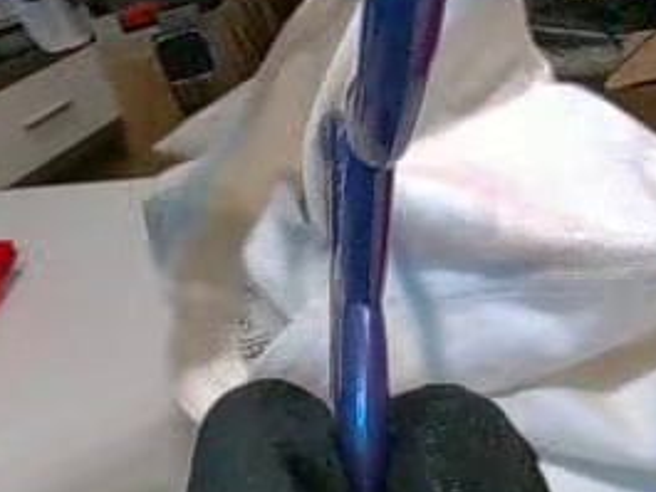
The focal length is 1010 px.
### The spot at <293, 419> is how far from the camera?
8.2cm

### The spot at <590, 461> is how far from the camera?
24.8cm

### The spot at <516, 124> is how far from the camera?
27.5cm

### The spot at <461, 152> is how far from the camera?
26.4cm

### The spot at <278, 480> is how far from the camera?
7.3cm

### The spot at <498, 137> is how far from the camera?
27.0cm

### Along the viewing direction, how far away is the spot at <169, 268>?
34.0cm

### How long would a straight line from the spot at <498, 137> to the spot at <278, 480> be?
20.8cm

